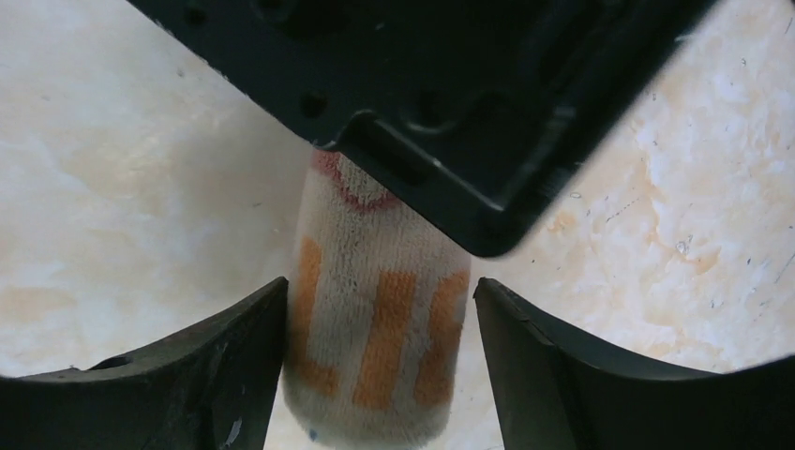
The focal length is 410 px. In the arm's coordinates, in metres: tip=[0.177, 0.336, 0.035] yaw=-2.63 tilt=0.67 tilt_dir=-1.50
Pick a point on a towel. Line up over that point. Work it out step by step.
Towel: pixel (379, 277)
Going straight down, the gripper lands at: (387, 283)
Offset right in the image ≈ -0.012 m
Offset up in the image ≈ 0.017 m
Image right, in the arm's axes = (cos(yaw), sin(yaw)) = (cos(-2.63), sin(-2.63)) = (-0.872, -0.490)
Image up, in the arm's axes = (-sin(yaw), cos(yaw)) = (0.490, -0.872)
Move = offset right · image right + offset up · image up = -0.012 · (-0.872, -0.490) + 0.017 · (0.490, -0.872) = (0.019, -0.009) m
New position = tip + move = (0.177, 0.336) + (0.019, -0.009) = (0.196, 0.327) m
Distance to move = √(0.019² + (-0.009)²) = 0.021 m
Lined up before the move (within 0.02 m)? 0.021 ≥ 0.02, so no
